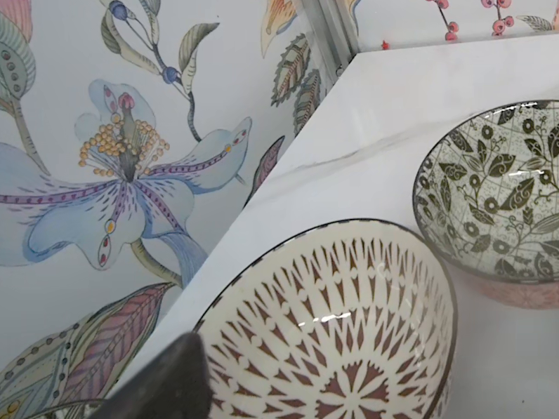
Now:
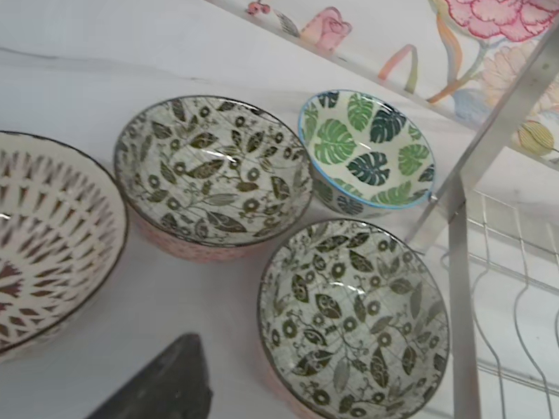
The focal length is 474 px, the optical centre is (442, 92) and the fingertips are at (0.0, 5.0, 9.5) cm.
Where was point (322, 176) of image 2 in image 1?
out of view
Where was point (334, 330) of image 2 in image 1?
out of view
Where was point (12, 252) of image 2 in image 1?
[369, 350]
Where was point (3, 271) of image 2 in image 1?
[367, 373]
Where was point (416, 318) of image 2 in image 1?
out of view
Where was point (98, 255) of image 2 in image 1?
[440, 331]
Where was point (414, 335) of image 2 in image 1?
out of view
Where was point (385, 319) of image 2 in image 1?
out of view
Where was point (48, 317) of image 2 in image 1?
out of view
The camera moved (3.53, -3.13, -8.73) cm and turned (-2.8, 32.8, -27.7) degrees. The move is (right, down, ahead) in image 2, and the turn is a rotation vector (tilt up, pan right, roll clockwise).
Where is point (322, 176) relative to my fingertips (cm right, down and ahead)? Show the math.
Same point in image 1: out of view, so can't triangulate
Depth ≈ 33.8 cm
Right of the camera ≈ -8.5 cm
Down from the camera ≈ 5.6 cm
Offset = (right, down, depth) − fingertips = (-8.5, 5.6, 33.8) − (0.0, 5.0, 9.5) = (-8.5, 0.6, 24.3) cm
Between the fingers? no
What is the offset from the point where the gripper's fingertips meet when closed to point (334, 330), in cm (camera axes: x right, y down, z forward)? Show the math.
Same point in image 1: out of view, so can't triangulate
Depth ≈ 30.7 cm
Right of the camera ≈ -7.0 cm
Down from the camera ≈ 14.4 cm
Offset = (right, down, depth) − fingertips = (-7.0, 14.4, 30.7) − (0.0, 5.0, 9.5) = (-7.0, 9.4, 21.2) cm
Between the fingers? no
